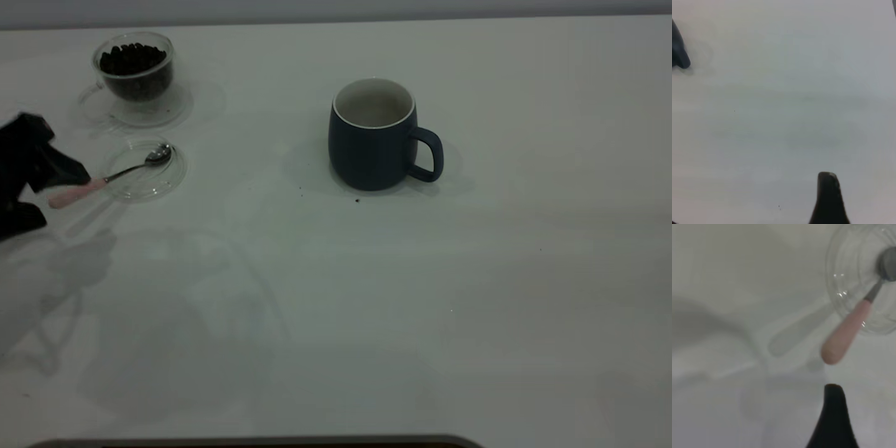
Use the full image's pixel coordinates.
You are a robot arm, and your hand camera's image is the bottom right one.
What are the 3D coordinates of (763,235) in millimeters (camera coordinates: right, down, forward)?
(-13, -63, 180)

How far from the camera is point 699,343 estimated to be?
0.522ft

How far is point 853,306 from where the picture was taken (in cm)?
21.7

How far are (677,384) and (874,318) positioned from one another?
154mm

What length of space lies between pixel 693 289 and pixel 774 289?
0.163 ft

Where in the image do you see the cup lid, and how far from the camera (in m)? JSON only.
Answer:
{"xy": [851, 275], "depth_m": 0.217}

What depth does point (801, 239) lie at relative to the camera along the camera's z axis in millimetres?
195

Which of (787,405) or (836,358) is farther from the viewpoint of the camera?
(787,405)

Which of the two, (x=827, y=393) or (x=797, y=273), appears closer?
(x=827, y=393)

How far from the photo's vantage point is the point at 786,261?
0.19m

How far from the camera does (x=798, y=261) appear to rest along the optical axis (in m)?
0.19

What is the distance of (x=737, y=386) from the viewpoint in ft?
0.56

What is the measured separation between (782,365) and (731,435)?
0.05 m

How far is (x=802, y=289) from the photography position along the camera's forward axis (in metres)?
0.19

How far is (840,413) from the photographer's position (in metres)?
0.10

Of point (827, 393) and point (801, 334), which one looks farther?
point (801, 334)

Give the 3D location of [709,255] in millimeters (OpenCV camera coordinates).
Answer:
(-41, -45, 163)

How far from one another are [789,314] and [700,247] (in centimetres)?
6.6

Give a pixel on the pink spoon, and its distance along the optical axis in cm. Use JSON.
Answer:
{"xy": [846, 336], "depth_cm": 14.0}
